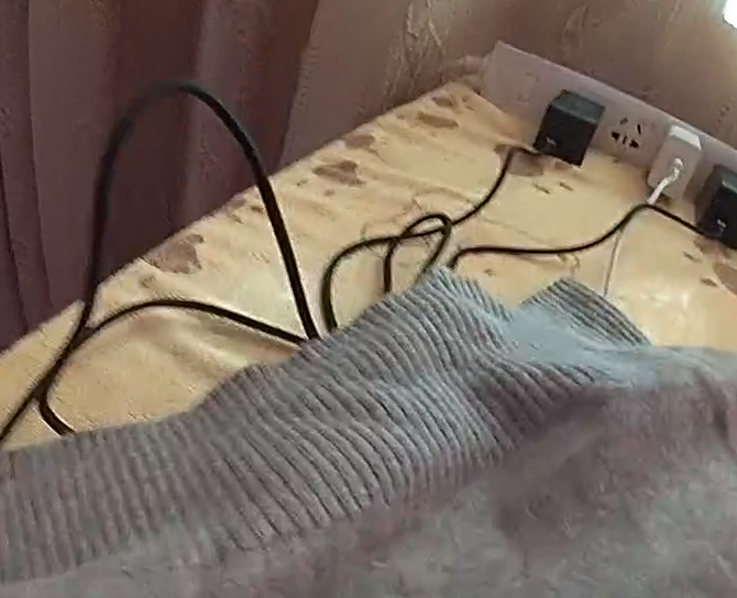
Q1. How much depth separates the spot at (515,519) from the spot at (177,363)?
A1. ~47 mm.

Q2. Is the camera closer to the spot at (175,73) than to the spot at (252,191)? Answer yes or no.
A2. No.

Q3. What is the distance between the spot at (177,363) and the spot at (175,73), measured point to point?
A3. ~538 mm.

